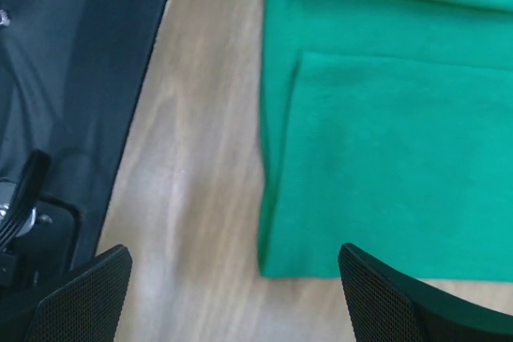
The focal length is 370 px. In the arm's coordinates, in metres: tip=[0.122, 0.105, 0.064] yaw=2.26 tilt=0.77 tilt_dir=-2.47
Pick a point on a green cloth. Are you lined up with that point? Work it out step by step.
Green cloth: at (403, 82)
Spot straight below the gripper: (234, 232)
Offset right in the picture: about 0.084 m
Offset up in the picture: about 0.074 m
Picture right, in the arm's axes = (cos(yaw), sin(yaw)) = (cos(2.26), sin(2.26)) = (-0.636, 0.772)
Picture up, in the arm's axes = (-sin(yaw), cos(yaw)) = (-0.772, -0.636)
Move = offset right * picture right + offset up * picture up = 0.084 * (-0.636, 0.772) + 0.074 * (-0.772, -0.636) = (-0.111, 0.018) m
Goal = tip + move = (0.122, 0.105) + (-0.111, 0.018) = (0.011, 0.123) m
Distance to move = sqrt((-0.111)^2 + 0.018^2) = 0.112 m
Lined up (within 0.02 m)? 0.112 >= 0.02, so no
